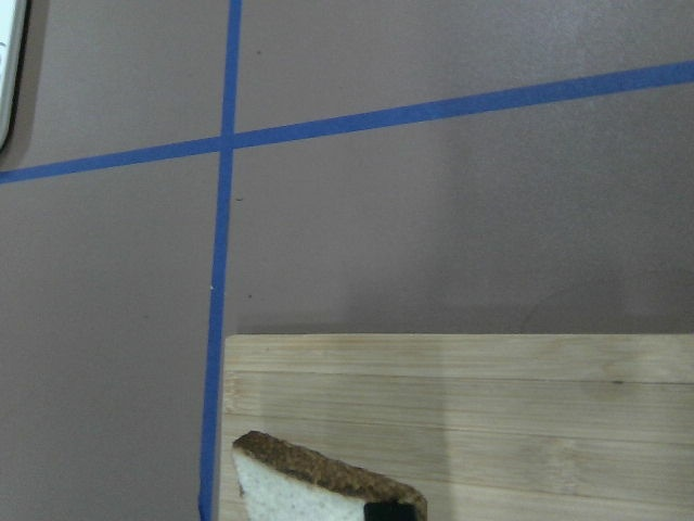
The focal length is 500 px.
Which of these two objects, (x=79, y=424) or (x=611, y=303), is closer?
(x=611, y=303)

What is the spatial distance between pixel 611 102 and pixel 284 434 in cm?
23.2

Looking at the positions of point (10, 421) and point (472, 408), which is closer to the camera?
point (472, 408)

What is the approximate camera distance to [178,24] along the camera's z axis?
1.176ft

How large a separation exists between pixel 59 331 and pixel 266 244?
17.7 cm

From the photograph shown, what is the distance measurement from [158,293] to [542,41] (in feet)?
0.888

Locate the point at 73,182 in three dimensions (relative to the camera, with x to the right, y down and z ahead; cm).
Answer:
(-20.6, -5.7, 37.5)

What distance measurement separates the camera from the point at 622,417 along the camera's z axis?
20.3 cm

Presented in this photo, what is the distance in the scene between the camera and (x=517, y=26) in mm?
264

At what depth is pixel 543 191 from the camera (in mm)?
247

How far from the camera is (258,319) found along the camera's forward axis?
0.972 feet

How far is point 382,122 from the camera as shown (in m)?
0.285

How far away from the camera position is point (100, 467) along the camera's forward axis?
1.069 feet

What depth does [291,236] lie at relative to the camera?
0.297 meters

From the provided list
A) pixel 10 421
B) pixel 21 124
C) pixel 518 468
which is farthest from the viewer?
pixel 21 124

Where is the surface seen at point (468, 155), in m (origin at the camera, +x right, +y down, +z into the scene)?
(0.063, -0.054, 0.264)

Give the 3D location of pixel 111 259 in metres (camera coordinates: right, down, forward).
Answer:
(-0.165, 0.001, 0.349)

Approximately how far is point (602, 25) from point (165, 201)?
0.276m

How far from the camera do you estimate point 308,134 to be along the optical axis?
11.92 inches

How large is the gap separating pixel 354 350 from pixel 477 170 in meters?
0.112

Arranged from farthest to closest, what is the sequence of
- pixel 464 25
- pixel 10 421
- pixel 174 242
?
pixel 10 421 > pixel 174 242 > pixel 464 25

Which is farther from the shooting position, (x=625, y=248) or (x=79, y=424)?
(x=79, y=424)

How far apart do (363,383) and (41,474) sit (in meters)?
0.255
